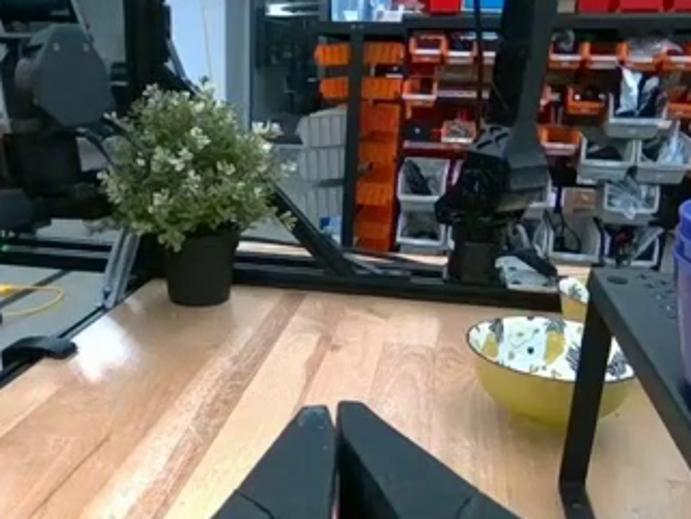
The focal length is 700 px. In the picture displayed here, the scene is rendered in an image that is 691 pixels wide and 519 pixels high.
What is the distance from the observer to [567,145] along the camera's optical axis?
2.61 m

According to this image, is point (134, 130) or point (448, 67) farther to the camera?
point (448, 67)

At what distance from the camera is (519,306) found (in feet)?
2.50

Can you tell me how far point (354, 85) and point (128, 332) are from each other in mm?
2810

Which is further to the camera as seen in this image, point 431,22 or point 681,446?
point 431,22

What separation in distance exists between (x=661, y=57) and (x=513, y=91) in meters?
2.16

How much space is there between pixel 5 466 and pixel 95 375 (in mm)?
140

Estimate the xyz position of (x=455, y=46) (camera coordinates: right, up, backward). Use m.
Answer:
(0.435, 0.868, -3.006)

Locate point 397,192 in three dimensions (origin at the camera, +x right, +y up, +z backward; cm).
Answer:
(22.4, 30.1, -330.4)

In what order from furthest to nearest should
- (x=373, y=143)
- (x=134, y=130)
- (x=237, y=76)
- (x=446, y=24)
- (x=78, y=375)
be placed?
(x=237, y=76) > (x=373, y=143) > (x=446, y=24) > (x=134, y=130) > (x=78, y=375)

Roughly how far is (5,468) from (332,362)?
0.28 m

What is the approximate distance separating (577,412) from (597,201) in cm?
231.5

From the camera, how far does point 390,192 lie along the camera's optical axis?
10.901 feet

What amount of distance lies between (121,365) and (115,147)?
0.21 metres

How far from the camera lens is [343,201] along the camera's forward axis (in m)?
3.47

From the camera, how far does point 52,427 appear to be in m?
0.46

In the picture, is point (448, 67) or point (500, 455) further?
point (448, 67)

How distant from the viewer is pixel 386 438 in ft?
0.29

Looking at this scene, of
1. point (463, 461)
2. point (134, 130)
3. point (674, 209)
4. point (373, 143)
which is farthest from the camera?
point (373, 143)

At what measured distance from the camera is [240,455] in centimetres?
44.6

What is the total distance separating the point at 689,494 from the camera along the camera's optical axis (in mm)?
441

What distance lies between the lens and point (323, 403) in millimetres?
526

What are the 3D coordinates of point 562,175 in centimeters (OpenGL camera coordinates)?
(77.2, 29.7, -265.9)
